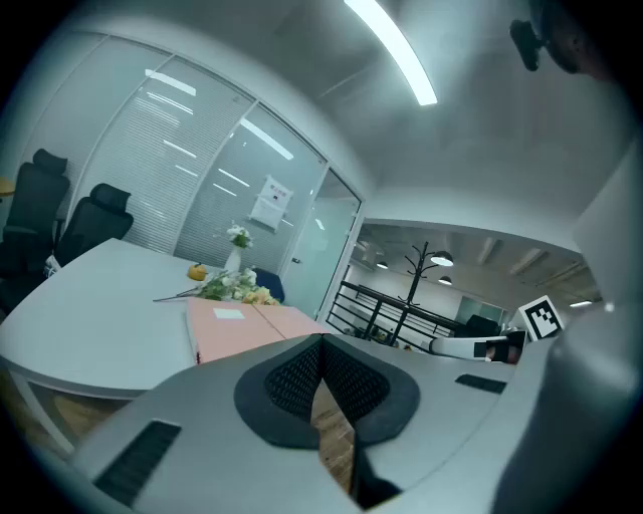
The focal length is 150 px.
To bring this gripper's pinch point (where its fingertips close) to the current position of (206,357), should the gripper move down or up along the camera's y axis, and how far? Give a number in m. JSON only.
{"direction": "down", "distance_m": 0.131}

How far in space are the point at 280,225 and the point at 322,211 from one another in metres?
0.777

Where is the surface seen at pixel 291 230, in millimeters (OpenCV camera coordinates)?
(-323, -345, 1736)

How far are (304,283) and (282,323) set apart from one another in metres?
2.099

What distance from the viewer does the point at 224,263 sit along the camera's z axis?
1.321 meters

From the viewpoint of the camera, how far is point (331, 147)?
1.774m

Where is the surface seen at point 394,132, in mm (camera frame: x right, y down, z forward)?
(1104, -1894, 1712)

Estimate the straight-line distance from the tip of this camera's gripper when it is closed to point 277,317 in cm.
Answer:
50.5

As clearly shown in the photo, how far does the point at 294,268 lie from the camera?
9.179 ft

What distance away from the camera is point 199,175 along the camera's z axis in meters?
0.995

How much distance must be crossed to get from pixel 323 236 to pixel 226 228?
58.61 inches

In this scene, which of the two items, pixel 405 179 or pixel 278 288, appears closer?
pixel 278 288

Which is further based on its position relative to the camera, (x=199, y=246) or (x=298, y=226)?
(x=298, y=226)

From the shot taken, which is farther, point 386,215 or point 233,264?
point 386,215

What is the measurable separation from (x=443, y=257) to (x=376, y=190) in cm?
194.1

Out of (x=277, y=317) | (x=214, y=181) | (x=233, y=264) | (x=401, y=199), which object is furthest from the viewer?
(x=401, y=199)

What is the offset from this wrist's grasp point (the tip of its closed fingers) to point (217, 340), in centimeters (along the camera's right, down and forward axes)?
(-23.5, 12.8, 16.8)

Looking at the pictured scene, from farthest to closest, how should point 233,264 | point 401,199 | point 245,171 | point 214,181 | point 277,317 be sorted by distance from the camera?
point 401,199
point 245,171
point 214,181
point 233,264
point 277,317

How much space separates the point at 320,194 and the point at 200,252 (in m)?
1.617

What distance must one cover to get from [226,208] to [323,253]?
165.6cm

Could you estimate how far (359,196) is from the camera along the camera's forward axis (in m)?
2.350

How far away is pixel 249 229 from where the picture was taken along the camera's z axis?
4.640 ft

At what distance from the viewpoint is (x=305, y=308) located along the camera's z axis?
2479mm

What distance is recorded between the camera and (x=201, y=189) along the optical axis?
1041 millimetres

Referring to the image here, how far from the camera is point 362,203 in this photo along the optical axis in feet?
8.039

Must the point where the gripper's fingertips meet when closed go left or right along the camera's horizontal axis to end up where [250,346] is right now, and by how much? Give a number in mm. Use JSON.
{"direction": "left", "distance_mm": 172}

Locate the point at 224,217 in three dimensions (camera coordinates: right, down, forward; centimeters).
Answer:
(-87.0, -39.1, 123.4)
